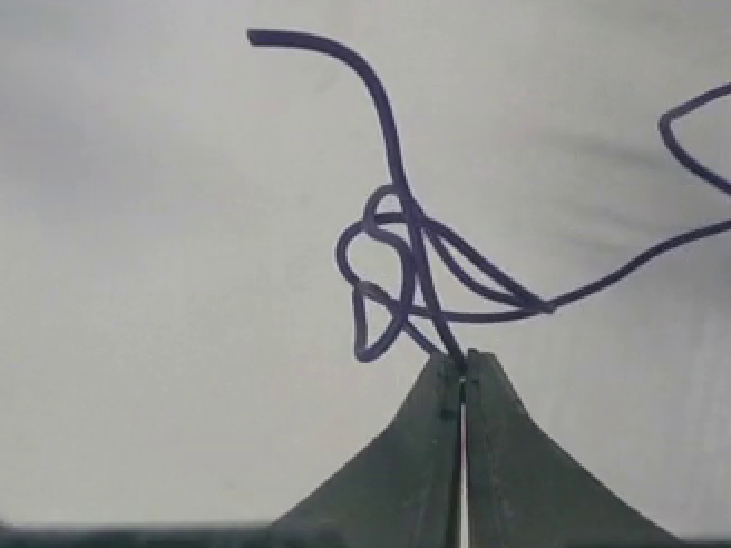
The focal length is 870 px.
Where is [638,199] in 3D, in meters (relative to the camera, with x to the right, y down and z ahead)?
(0.063, -0.017, 0.194)

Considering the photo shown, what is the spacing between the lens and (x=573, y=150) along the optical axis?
201 mm

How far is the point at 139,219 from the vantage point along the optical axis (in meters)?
0.294

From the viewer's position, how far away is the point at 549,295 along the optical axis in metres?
0.213

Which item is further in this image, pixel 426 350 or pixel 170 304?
pixel 170 304

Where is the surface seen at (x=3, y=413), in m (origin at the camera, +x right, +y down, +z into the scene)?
(-0.143, 0.055, 0.364)

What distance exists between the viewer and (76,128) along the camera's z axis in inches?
11.93

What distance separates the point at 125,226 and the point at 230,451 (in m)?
0.082

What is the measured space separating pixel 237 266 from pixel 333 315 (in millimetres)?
38

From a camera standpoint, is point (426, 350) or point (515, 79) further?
point (426, 350)

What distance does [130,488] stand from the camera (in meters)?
0.327

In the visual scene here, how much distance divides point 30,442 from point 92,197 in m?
0.112

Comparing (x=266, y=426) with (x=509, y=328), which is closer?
(x=509, y=328)

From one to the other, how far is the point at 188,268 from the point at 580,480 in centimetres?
21.3

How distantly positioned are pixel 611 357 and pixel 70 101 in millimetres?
200

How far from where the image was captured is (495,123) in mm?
212

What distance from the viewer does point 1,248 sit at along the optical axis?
342 mm

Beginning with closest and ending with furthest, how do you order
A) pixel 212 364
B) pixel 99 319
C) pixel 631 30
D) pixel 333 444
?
pixel 631 30
pixel 333 444
pixel 212 364
pixel 99 319

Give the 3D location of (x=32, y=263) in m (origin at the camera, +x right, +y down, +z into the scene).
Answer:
(-0.120, -0.004, 0.332)

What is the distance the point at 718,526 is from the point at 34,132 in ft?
0.838

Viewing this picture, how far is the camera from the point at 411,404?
0.118 meters

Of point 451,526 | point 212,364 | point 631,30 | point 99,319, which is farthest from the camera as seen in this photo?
point 99,319

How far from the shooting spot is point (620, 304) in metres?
0.202
